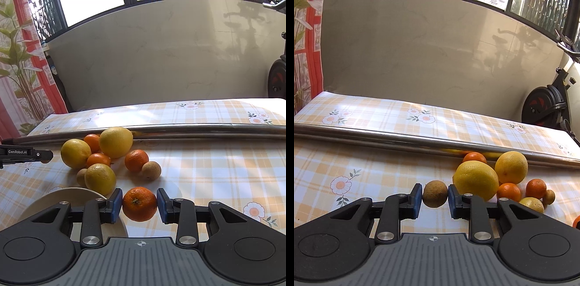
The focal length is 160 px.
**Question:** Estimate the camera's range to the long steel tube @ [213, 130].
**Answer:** 27.3 cm.

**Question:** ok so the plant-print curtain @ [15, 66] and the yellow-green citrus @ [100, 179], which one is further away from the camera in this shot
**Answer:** The plant-print curtain.

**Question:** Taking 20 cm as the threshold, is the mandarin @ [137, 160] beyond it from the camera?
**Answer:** Yes.

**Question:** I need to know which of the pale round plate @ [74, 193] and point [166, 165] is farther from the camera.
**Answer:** Point [166, 165].

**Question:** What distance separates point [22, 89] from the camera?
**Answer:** 74.2 cm.

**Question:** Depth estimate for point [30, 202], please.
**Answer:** 24.8 cm.

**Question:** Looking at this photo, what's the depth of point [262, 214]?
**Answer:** 15.0 cm.

